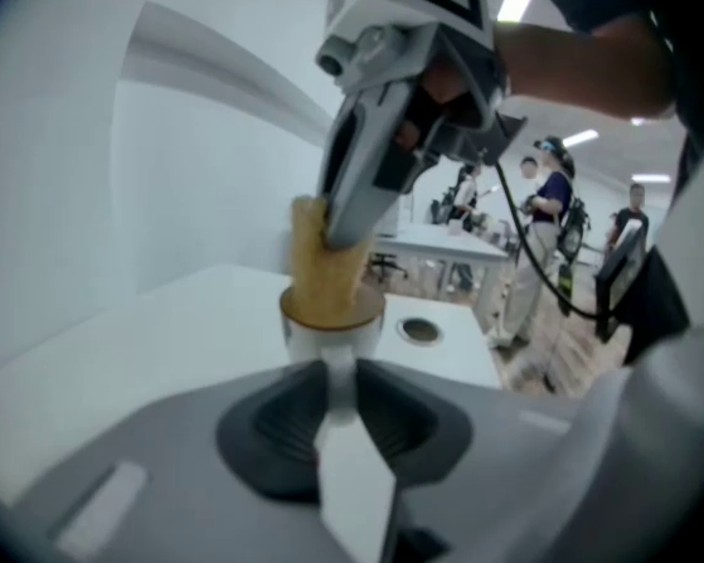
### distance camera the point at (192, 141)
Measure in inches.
It's 15.9 in away.

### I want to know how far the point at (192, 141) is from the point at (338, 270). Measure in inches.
It's about 29.1 in.

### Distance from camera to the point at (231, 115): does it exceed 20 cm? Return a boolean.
True

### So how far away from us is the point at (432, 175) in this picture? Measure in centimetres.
Maybe 381.7 cm.

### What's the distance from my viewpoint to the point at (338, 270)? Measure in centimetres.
I'd say 12.1 cm.

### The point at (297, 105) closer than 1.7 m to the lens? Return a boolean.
True

